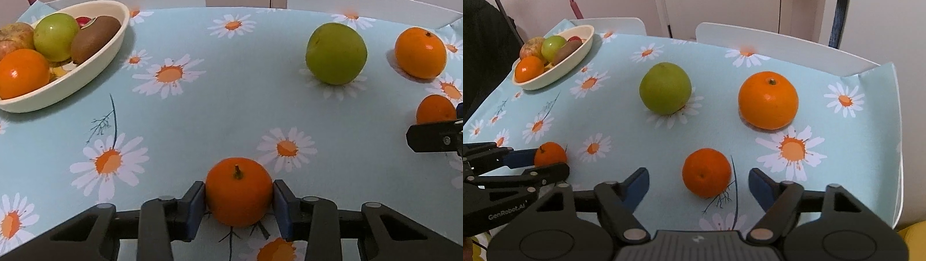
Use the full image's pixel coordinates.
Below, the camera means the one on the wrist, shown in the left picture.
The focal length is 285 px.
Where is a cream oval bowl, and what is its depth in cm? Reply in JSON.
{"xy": [99, 65], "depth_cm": 23.8}
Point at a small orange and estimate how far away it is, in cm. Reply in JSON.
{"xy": [239, 191], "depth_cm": 13.5}
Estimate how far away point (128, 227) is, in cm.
8.9
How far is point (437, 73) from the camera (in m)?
0.231
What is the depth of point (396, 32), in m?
0.306
